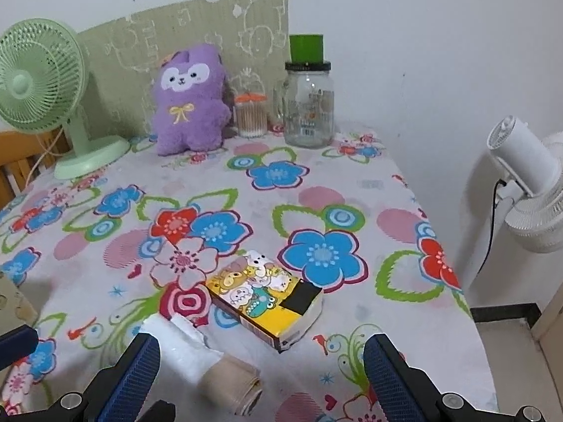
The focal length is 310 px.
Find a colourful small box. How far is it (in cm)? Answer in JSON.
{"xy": [267, 298], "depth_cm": 20.9}
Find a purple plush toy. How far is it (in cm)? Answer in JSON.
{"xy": [189, 118], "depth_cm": 46.4}
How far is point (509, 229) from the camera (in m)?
0.487
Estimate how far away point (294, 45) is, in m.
0.380
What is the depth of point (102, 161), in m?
0.509
